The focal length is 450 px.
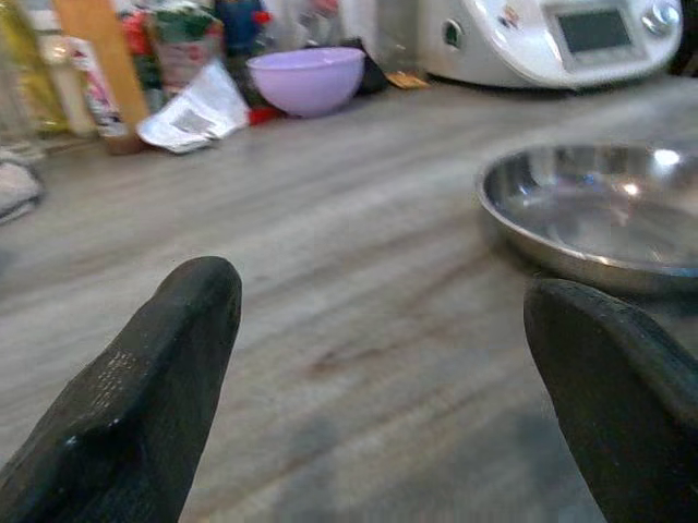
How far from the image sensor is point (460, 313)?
211mm

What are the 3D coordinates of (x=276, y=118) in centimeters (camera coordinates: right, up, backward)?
(-9.3, 17.4, -54.5)

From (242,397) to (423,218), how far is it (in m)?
0.168

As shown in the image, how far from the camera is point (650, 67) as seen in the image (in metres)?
0.520

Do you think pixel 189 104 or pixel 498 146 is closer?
pixel 498 146

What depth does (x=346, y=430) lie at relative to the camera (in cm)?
16.1

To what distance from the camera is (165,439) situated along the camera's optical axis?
0.064 meters

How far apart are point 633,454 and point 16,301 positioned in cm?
30.0

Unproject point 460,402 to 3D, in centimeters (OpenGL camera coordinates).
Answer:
(4.2, -5.5, -16.8)

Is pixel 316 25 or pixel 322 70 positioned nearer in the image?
pixel 322 70

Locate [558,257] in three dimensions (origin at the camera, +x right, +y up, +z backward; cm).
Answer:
(9.4, 0.0, -20.0)

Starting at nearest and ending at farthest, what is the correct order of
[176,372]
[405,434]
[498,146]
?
[176,372]
[405,434]
[498,146]

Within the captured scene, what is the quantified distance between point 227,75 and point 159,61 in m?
0.076

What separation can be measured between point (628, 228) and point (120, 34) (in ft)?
1.565

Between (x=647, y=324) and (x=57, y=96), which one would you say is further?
(x=57, y=96)

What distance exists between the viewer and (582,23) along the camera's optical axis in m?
0.510

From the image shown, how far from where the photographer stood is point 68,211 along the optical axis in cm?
35.7

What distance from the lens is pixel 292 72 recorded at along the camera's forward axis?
0.489m

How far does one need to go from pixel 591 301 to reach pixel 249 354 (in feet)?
0.504

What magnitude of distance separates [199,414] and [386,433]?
9.8 centimetres

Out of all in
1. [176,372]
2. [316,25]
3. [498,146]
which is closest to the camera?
[176,372]

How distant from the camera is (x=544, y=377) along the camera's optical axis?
0.309 feet

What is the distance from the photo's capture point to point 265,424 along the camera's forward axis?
16.7 cm
